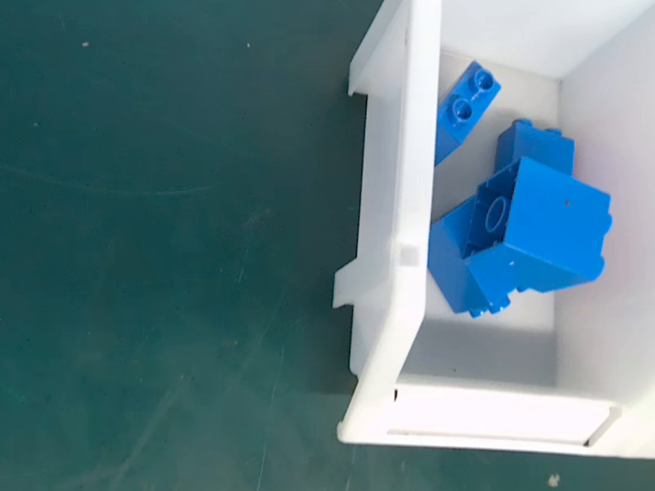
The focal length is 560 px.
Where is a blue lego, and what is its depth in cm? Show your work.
Pixel: (521, 140)
Edge pixels: (497, 144), (574, 148)
Size in the image = √((574 − 497)² + (148 − 144)²) = 77 px
Actual size ≈ 3.5 cm
Distance = focal length × actual size / size in the image = 560 × 3.5 / 77 = 25.5 cm
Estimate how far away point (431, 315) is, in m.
0.246
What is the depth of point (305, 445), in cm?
22.8
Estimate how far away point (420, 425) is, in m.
0.206
